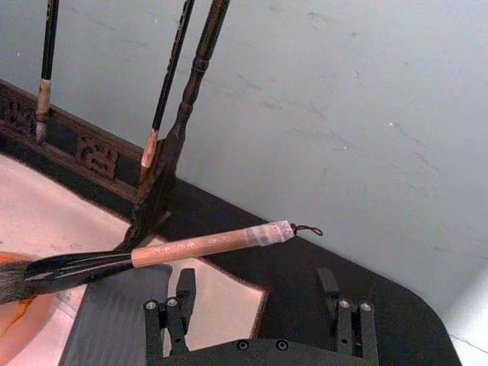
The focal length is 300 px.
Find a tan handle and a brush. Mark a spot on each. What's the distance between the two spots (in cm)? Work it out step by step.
Tan handle: at (267, 234), depth ≈ 20.7 cm
Brush: at (24, 280), depth ≈ 19.9 cm
Gap in the image plane ≈ 16.6 cm
Depth gap = 20.7 − 19.9 = 0.8 cm
Distance = √(gap in the image plane² + depth gap²) = √(16.6² + 0.8²) = 16.6 cm
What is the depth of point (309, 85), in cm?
39.4
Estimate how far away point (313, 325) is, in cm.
32.0
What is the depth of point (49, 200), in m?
0.333
